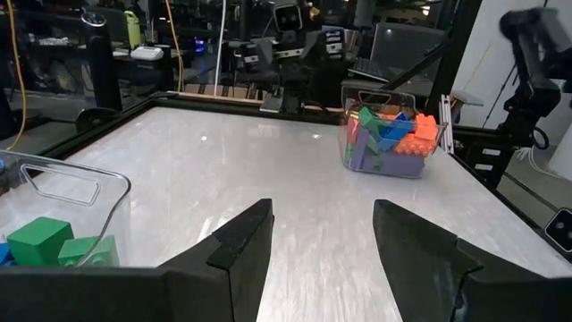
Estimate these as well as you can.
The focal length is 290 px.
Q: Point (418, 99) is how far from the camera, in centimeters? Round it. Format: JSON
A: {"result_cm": 97}
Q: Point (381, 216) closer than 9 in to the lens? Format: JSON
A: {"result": true}
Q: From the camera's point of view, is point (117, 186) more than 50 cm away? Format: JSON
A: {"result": false}
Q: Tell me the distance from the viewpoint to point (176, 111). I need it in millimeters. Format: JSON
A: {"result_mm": 733}
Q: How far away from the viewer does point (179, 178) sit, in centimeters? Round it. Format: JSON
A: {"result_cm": 45}
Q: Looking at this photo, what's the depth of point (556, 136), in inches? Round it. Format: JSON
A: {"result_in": 118}
